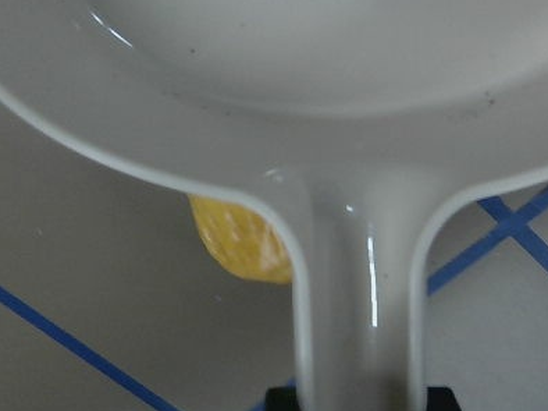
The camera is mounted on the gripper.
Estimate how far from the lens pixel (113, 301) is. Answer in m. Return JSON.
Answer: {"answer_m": 0.38}
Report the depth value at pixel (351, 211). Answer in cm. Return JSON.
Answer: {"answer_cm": 16}
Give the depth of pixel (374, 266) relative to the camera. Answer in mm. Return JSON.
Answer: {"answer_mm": 149}
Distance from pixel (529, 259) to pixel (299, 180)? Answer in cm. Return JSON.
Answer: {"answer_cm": 22}
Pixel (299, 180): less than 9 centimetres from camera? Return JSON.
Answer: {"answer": false}
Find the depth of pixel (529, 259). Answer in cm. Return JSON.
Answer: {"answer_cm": 34}
